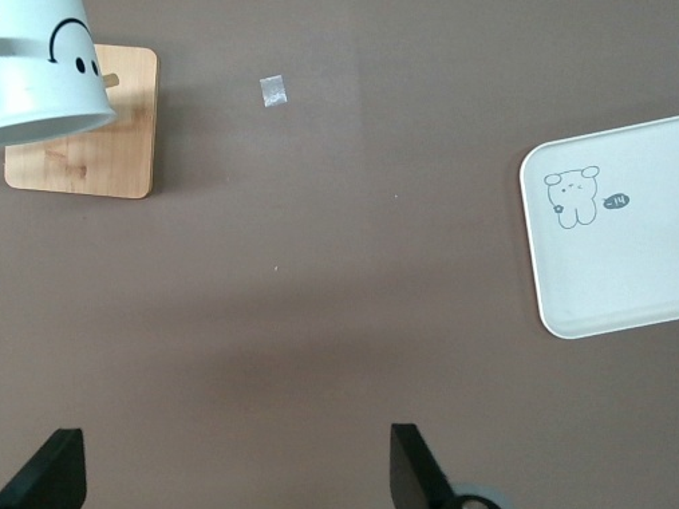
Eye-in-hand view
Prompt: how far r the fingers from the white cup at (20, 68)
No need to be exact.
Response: 23 centimetres, roughly.

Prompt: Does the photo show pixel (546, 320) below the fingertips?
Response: No.

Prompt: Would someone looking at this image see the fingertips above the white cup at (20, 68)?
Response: No.

